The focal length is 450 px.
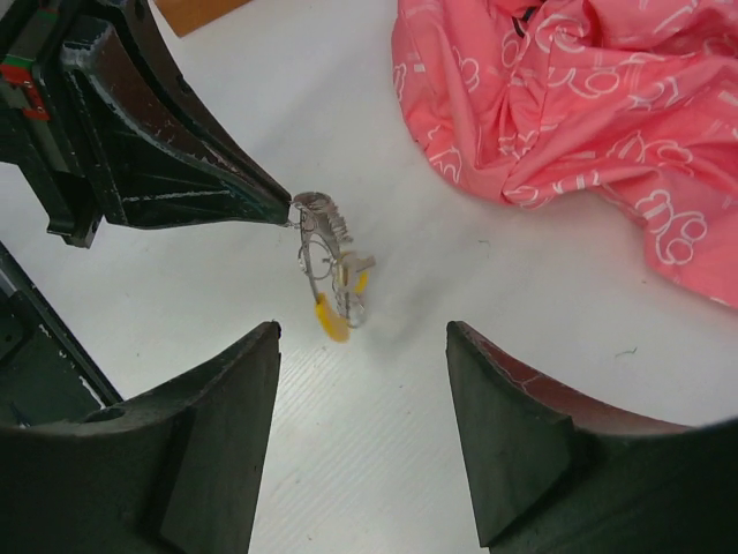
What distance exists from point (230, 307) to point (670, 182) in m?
0.346

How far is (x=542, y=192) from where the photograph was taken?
1.070 feet

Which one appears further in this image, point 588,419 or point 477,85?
point 477,85

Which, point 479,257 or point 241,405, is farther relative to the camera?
point 479,257

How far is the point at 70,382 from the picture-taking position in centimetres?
39.1

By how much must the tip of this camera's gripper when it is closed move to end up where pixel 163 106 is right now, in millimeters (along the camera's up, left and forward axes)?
(85, 80, 28)

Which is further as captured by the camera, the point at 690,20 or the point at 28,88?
the point at 690,20

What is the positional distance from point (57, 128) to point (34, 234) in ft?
1.208

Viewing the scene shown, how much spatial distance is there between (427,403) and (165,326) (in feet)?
0.774

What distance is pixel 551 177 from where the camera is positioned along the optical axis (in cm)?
33.7

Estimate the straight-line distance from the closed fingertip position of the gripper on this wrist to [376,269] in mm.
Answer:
233

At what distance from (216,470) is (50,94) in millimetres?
130

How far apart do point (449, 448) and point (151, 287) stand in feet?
0.959

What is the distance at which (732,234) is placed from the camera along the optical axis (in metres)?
0.314

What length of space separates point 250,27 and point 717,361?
20.68 inches

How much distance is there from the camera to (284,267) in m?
0.394

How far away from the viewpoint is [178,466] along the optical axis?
6.8 cm

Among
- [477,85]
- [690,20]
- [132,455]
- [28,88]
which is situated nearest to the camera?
[132,455]

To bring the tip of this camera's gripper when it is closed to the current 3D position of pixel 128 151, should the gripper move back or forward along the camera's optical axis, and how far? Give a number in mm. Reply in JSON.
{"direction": "forward", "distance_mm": 42}

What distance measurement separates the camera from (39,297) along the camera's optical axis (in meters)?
0.422

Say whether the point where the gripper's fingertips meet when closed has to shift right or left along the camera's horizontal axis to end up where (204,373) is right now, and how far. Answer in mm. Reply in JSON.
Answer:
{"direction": "left", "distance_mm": 34}

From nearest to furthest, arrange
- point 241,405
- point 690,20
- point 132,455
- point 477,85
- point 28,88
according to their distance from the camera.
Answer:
point 132,455 → point 241,405 → point 28,88 → point 690,20 → point 477,85

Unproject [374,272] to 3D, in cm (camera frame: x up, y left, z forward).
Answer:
(0.5, -0.5, 38.1)

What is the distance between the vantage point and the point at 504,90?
0.387 m

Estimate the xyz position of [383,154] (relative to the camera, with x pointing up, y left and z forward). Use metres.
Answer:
(0.114, -0.013, 0.411)

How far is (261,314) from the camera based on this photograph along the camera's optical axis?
385mm

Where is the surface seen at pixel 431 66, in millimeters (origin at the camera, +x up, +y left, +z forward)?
(172, -51, 363)
